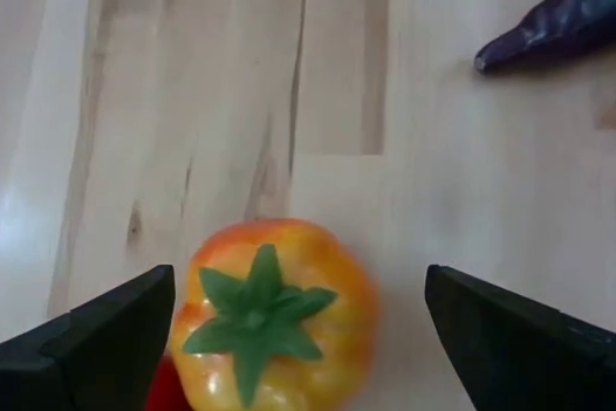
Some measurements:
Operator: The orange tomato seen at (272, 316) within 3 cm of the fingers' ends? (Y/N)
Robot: Y.
